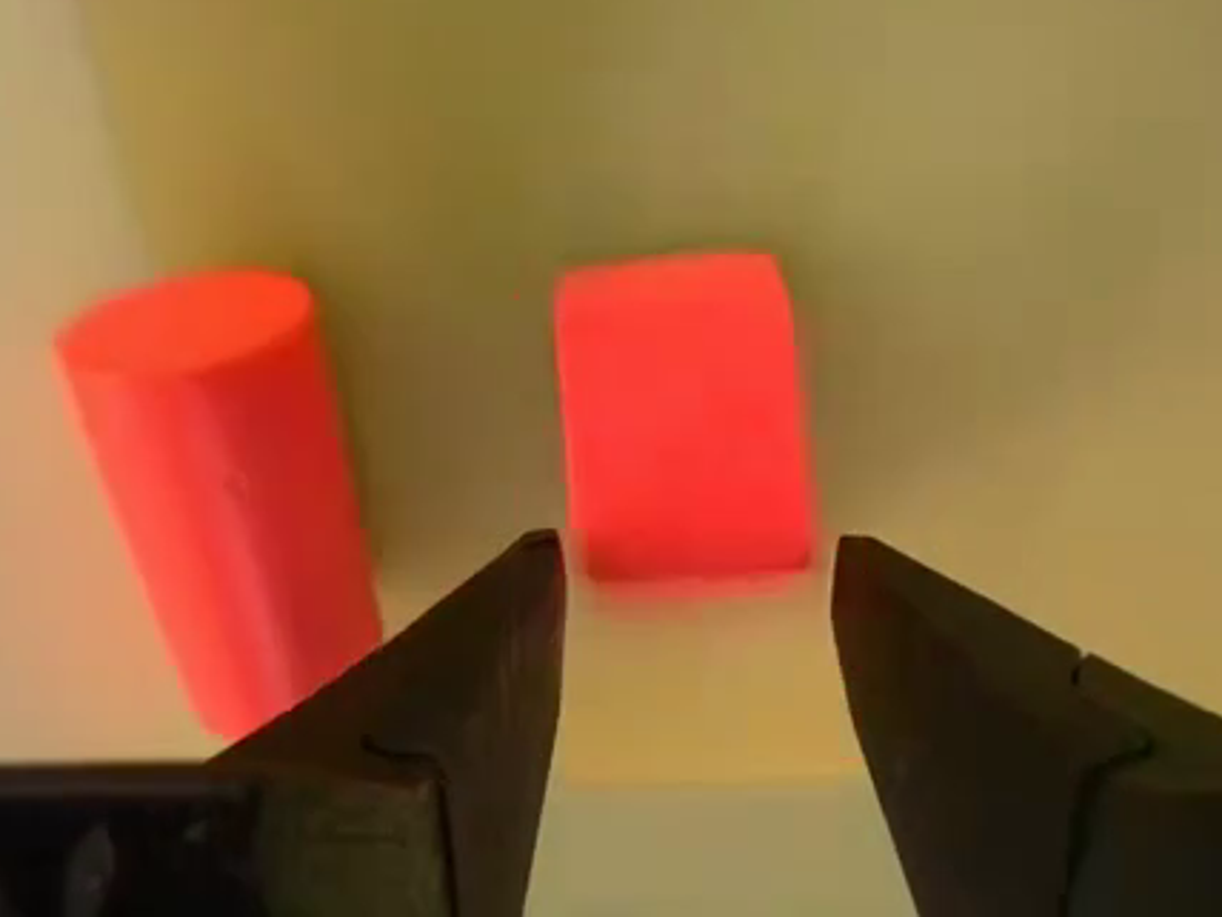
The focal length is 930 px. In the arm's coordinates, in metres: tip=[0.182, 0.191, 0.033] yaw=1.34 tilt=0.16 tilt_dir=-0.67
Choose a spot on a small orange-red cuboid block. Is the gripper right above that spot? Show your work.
Small orange-red cuboid block: pixel (680, 418)
Where the gripper would land: (704, 572)
Gap right in the picture: about -0.003 m
Gap up in the picture: about 0.020 m
Picture right, in the arm's axes = (cos(yaw), sin(yaw)) = (cos(1.34), sin(1.34)) = (0.229, 0.973)
Picture up, in the arm's axes = (-sin(yaw), cos(yaw)) = (-0.973, 0.229)
Move = gap right * picture right + gap up * picture up = -0.003 * (0.229, 0.973) + 0.020 * (-0.973, 0.229) = (-0.020, 0.002) m
New position = tip + move = (0.182, 0.191) + (-0.020, 0.002) = (0.162, 0.193) m
Distance to move = sqrt((-0.020)^2 + 0.002^2) = 0.02010 m
Lined up (within 0.02 m)? 0.02010 >= 0.02, so no
